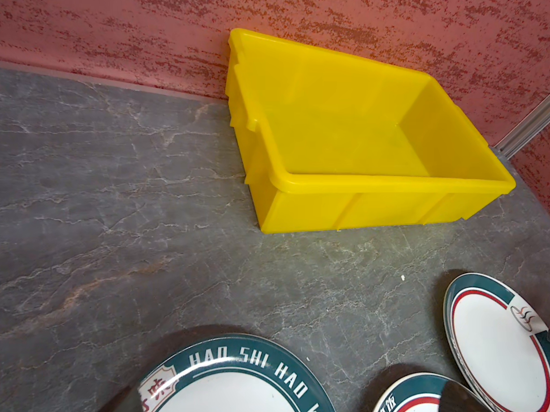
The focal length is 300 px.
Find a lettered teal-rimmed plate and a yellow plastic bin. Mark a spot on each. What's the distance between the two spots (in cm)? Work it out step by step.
Lettered teal-rimmed plate: pixel (513, 366), depth ≈ 37.0 cm
Yellow plastic bin: pixel (364, 150), depth ≈ 49.7 cm
Difference across the image ≈ 31.9 cm
Depth difference = 49.7 - 37.0 = 12.7 cm
Straight-line distance = √(difference across the image² + depth difference²) = √(31.9² + 12.7²) = 34.3 cm
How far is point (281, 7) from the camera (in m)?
0.396
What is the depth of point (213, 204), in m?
0.346
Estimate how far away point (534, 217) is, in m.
0.594
